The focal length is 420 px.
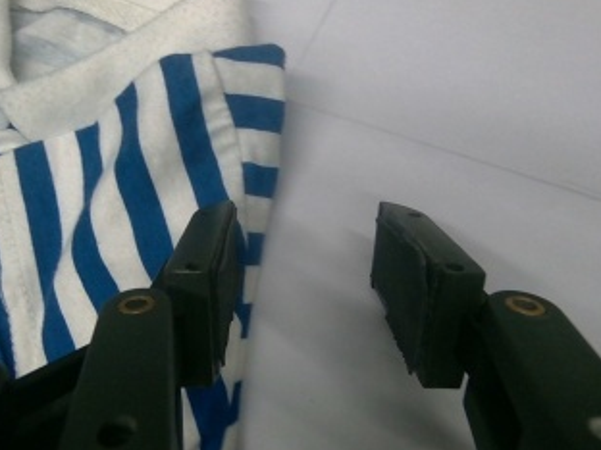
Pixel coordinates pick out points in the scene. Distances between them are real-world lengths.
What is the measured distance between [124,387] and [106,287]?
0.202 ft

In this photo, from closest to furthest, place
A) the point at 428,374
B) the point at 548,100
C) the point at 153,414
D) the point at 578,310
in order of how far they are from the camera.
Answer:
the point at 153,414, the point at 428,374, the point at 578,310, the point at 548,100

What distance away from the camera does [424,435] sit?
9.8 centimetres

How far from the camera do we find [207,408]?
3.76 inches

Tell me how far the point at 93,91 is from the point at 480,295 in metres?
0.118

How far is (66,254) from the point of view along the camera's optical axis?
0.366 feet

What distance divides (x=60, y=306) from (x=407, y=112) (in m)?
0.113

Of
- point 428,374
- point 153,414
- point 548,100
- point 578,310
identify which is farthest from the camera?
point 548,100

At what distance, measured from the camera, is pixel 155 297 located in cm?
6.9

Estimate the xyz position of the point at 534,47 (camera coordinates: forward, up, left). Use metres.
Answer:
(0.131, 0.054, -0.071)

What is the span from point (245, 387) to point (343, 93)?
0.091m

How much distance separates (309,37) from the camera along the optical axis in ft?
0.462

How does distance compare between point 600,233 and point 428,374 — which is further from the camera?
point 600,233

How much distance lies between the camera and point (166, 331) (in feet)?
0.202

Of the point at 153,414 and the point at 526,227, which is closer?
the point at 153,414

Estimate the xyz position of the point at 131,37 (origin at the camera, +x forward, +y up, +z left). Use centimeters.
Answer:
(12.5, 5.8, 5.2)

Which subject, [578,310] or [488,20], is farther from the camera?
[488,20]

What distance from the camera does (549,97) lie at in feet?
0.410

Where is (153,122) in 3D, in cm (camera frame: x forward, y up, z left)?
(10.8, 2.7, 3.9)

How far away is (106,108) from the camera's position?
12.1 centimetres

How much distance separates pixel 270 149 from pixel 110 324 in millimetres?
67

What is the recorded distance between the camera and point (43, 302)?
0.113 meters

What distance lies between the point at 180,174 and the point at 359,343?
64mm
